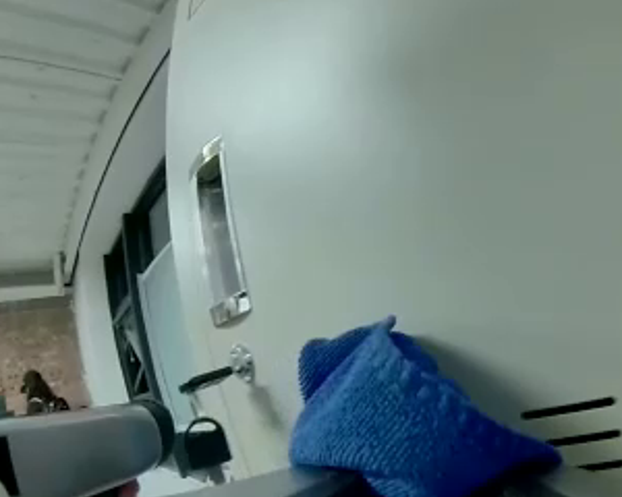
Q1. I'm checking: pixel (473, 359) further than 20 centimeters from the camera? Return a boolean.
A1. False

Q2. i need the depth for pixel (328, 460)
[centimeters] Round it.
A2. Roughly 8 centimeters.

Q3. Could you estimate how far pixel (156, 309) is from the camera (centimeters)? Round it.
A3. Roughly 249 centimeters.

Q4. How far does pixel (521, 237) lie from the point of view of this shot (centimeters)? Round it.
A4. Roughly 8 centimeters.

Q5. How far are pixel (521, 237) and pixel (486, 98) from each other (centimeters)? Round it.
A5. Roughly 5 centimeters.

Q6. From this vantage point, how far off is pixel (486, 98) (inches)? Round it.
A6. Roughly 4 inches.

